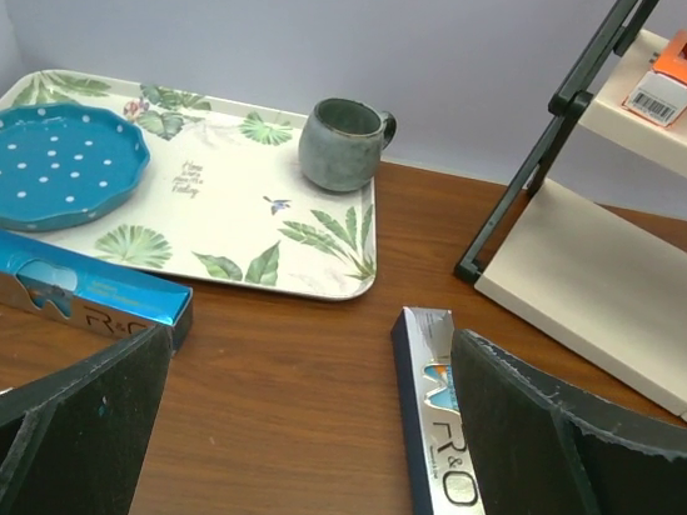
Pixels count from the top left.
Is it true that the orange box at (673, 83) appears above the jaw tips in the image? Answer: yes
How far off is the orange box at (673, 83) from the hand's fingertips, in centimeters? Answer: 34.2cm
